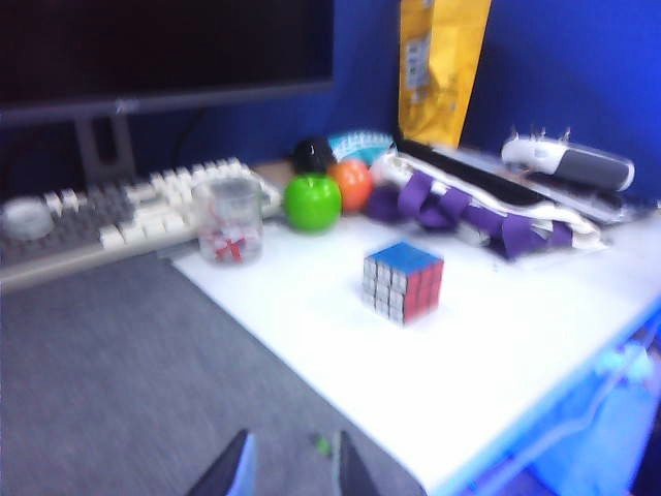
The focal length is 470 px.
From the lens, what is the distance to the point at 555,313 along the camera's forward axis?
47.8cm

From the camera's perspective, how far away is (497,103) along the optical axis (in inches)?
35.52

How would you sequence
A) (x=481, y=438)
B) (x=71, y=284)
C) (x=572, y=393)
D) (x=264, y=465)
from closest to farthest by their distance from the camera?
(x=264, y=465) → (x=481, y=438) → (x=572, y=393) → (x=71, y=284)

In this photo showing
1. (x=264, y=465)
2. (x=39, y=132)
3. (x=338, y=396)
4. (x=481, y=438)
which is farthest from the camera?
(x=39, y=132)

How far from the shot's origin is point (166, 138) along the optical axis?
69.9 cm

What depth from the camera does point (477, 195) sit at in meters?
0.619

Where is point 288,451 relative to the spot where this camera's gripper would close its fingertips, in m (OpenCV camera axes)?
(-0.022, 0.087, 0.197)

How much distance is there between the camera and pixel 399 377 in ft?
1.280

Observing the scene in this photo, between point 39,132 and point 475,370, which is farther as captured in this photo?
point 39,132

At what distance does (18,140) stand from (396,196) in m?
0.495

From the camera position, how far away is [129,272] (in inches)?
19.66

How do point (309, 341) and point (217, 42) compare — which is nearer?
point (309, 341)

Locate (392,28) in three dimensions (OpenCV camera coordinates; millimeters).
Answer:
(104, -428, 912)

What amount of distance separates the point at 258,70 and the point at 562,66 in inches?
20.37

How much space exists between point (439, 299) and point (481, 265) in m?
0.116

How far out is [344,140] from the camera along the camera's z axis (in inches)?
32.96

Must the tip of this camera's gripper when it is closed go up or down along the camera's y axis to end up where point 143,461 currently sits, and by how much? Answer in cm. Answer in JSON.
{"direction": "down", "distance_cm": 9.0}

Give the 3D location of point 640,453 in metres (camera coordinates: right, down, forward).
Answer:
(0.424, 0.287, 0.659)

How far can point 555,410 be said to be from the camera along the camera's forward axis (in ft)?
1.381

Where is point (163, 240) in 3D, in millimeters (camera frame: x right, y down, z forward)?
(-209, -11, 560)

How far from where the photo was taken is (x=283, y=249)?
602mm

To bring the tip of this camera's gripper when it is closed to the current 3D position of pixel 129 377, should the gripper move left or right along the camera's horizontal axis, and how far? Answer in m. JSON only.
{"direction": "left", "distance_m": 0.148}

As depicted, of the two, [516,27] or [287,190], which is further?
[516,27]

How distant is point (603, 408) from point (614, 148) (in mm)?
420

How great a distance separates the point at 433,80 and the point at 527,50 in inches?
6.79

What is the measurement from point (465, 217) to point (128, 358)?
0.430m

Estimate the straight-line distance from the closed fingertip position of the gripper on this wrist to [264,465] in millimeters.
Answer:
211
